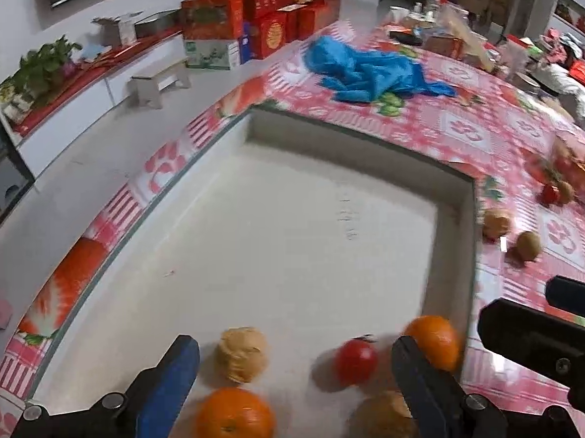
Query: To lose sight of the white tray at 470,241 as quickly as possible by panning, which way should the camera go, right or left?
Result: Left.
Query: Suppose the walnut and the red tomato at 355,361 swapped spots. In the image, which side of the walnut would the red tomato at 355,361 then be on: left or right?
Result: Left.
